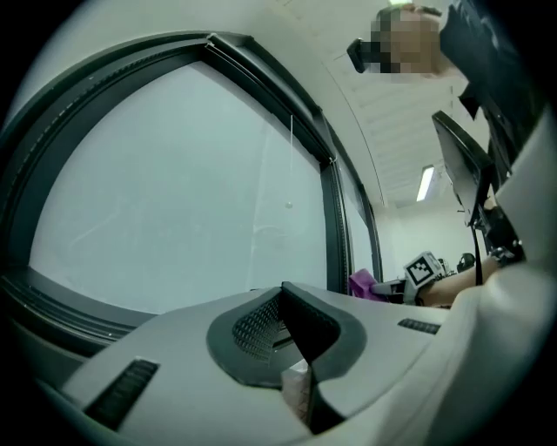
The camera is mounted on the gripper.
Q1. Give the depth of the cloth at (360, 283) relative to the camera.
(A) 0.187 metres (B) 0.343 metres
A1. (B)

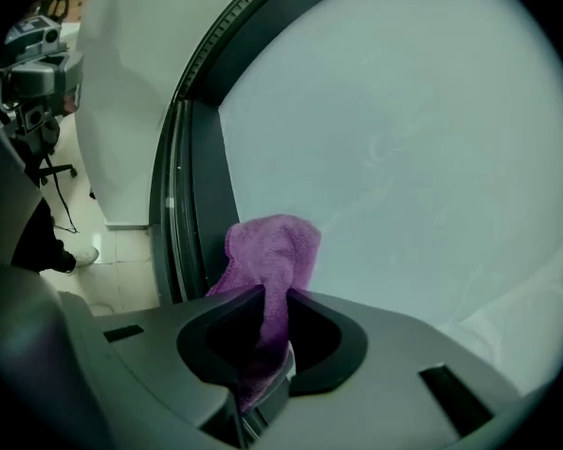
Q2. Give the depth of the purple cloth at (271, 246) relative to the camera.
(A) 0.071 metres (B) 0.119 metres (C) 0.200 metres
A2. (B)

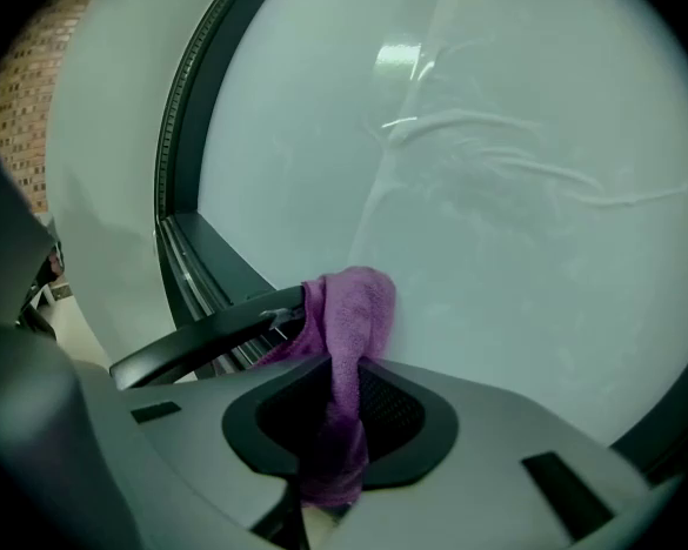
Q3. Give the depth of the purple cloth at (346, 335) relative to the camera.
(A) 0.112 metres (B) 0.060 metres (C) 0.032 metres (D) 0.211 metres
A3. (A)

